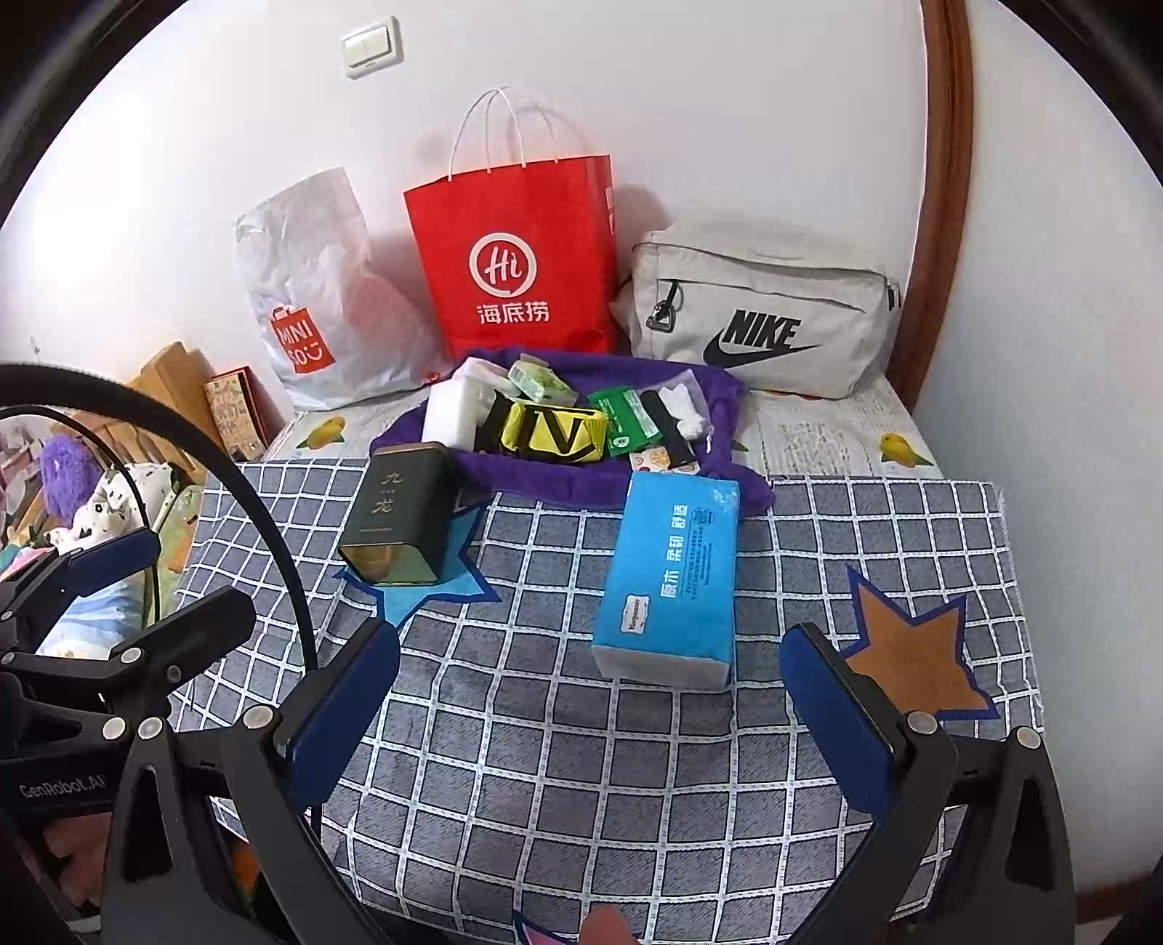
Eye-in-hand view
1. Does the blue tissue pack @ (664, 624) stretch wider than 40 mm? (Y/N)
Y
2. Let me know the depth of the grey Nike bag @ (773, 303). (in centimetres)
45.6 cm
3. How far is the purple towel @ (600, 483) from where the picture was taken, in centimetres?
38.9 cm
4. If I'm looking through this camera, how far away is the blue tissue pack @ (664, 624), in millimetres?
265 mm
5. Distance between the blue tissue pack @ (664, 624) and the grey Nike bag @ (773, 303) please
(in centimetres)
39.4 cm
